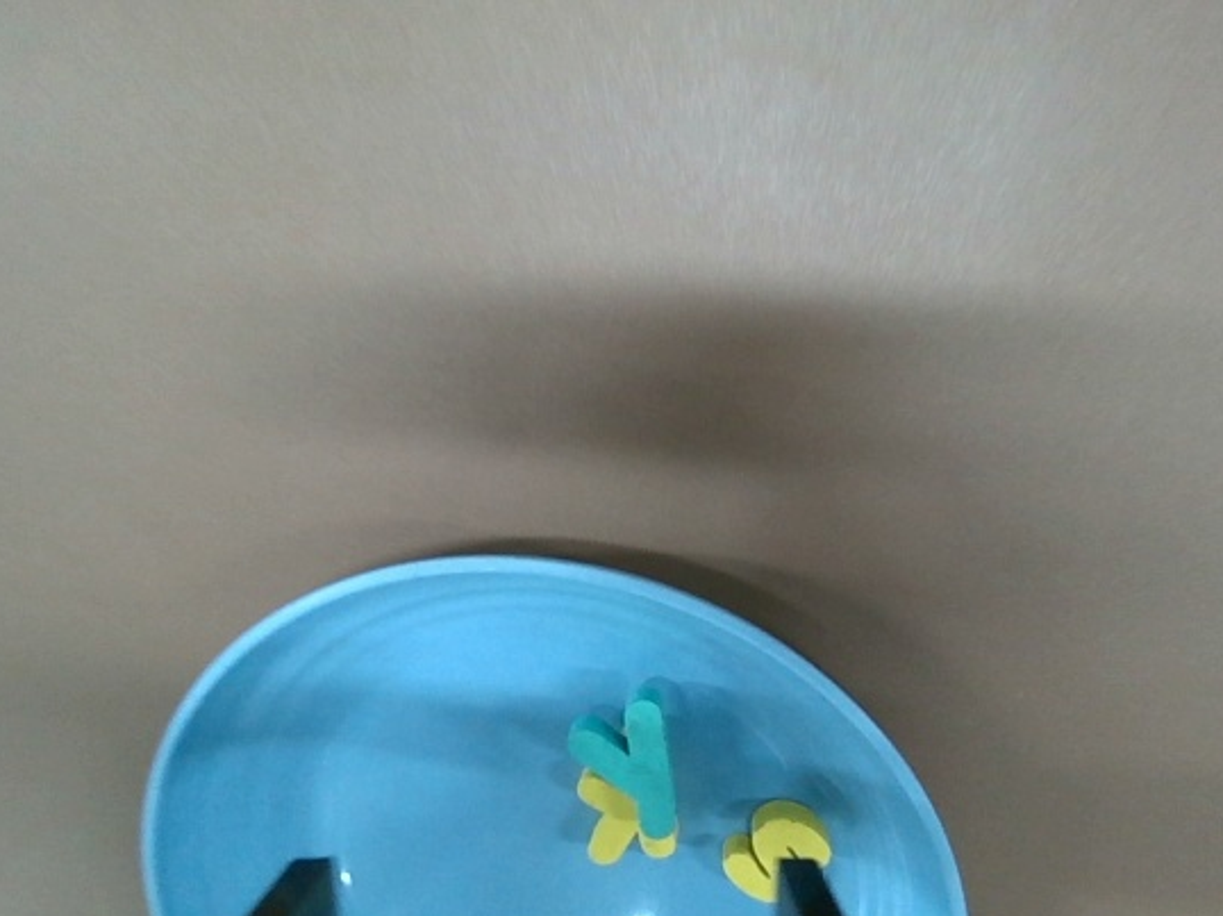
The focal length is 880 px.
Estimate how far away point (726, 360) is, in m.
0.182
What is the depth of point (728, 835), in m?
0.210
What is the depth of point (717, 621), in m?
0.172
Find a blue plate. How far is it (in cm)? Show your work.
Location: (380, 733)
Edges: (144, 823), (937, 823)
Span in the image = 937 − 144 = 793 px
True span ≈ 18.0 cm
Distance = focal length × true span ÷ span in the image = 880 × 18.0 ÷ 793 = 20.0 cm
